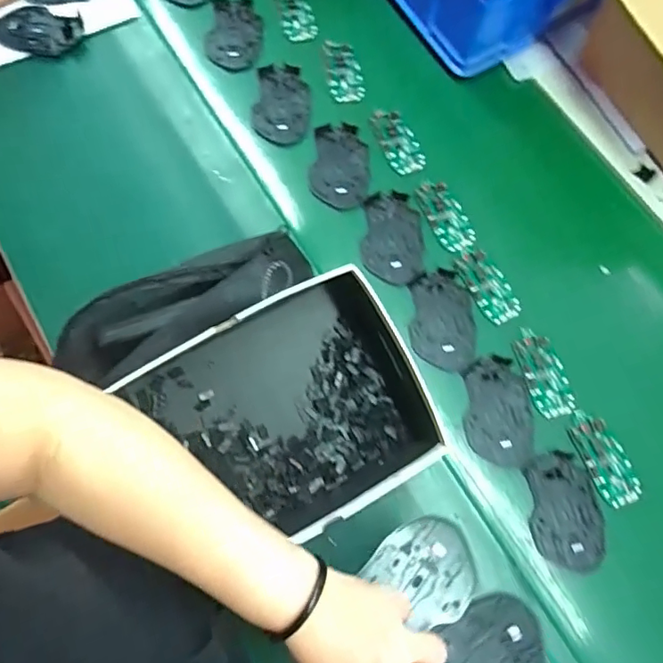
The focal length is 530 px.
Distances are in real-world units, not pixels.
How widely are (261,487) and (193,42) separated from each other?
1.961 feet

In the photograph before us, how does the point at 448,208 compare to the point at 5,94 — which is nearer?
the point at 448,208

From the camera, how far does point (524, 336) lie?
589 mm

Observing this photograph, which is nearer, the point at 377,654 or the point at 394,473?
the point at 377,654

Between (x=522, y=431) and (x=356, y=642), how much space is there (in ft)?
0.993

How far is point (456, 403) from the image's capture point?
57.1 centimetres

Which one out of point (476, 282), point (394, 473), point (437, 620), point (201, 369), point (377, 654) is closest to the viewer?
point (377, 654)

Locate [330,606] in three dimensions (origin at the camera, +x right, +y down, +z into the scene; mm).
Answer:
(-1, 187, 358)

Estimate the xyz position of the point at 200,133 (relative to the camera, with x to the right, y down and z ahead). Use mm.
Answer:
(-164, -248, 658)

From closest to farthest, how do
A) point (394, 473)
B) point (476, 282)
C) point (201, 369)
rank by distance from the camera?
point (394, 473)
point (201, 369)
point (476, 282)

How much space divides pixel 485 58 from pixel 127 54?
0.478m

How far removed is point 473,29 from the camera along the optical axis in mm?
645

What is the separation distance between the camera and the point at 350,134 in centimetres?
67.3

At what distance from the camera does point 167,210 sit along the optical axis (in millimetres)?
865

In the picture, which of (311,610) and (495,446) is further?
(495,446)

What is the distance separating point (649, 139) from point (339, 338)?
48.6 centimetres

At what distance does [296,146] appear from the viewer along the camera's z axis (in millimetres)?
670

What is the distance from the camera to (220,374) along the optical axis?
0.527m

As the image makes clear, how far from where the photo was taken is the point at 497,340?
0.589 m

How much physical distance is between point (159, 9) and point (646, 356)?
846 millimetres

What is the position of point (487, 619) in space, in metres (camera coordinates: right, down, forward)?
(0.121, 0.224, 0.409)

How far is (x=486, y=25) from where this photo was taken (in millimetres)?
638

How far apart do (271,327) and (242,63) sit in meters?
0.396
